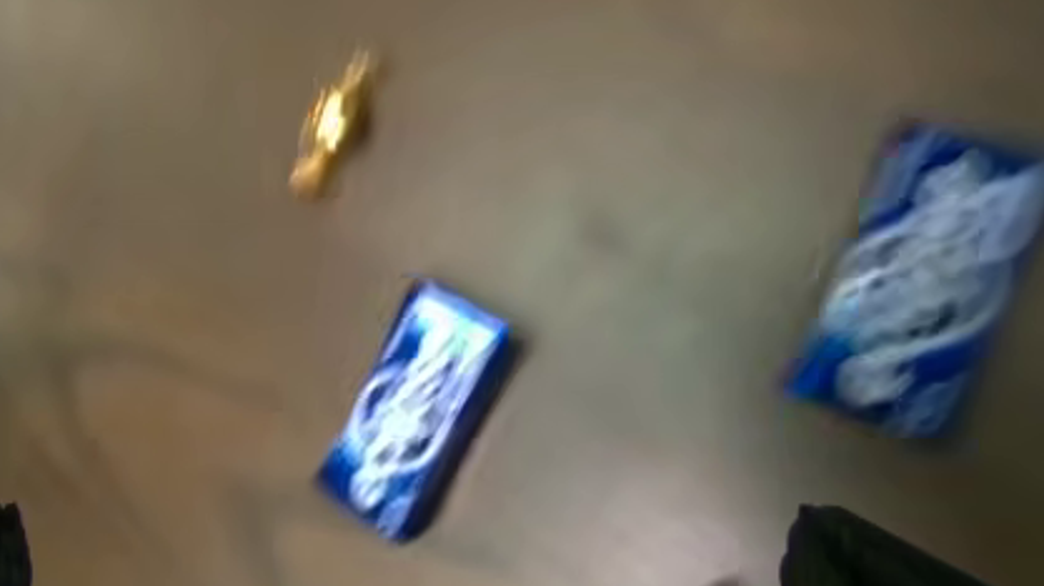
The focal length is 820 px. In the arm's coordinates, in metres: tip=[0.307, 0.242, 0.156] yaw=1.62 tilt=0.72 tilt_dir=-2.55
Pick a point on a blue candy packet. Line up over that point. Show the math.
Blue candy packet: at (960, 196)
Going straight down, the gripper lands at: (644, 413)
Gap right in the image ≈ 0.081 m
Gap up in the image ≈ 0.059 m
Image right, in the arm's axes = (cos(yaw), sin(yaw)) = (cos(1.62), sin(1.62)) = (-0.049, 0.999)
Image up, in the arm's axes = (-sin(yaw), cos(yaw)) = (-0.999, -0.049)
Move = gap right × image right + gap up × image up = 0.081 × (-0.049, 0.999) + 0.059 × (-0.999, -0.049) = (-0.063, 0.078) m
Target = tip + move = (0.307, 0.242) + (-0.063, 0.078) = (0.244, 0.320) m
Distance to move = √((-0.063)² + 0.078²) = 0.100 m
Lined up to begin with (within 0.02 m)? 0.100 ≥ 0.02, so no
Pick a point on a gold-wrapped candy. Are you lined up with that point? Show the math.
Gold-wrapped candy: at (336, 118)
Going straight down, the gripper lands at: (644, 413)
Gap right in the image ≈ -0.103 m
Gap up in the image ≈ 0.098 m
Image right, in the arm's axes = (cos(yaw), sin(yaw)) = (cos(1.62), sin(1.62)) = (-0.049, 0.999)
Image up, in the arm's axes = (-sin(yaw), cos(yaw)) = (-0.999, -0.049)
Move = gap right × image right + gap up × image up = -0.103 × (-0.049, 0.999) + 0.098 × (-0.999, -0.049) = (-0.093, -0.108) m
Target = tip + move = (0.307, 0.242) + (-0.093, -0.108) = (0.214, 0.134) m
Distance to move = √((-0.093)² + (-0.108)²) = 0.143 m
Lined up (within 0.02 m)? 0.143 ≥ 0.02, so no
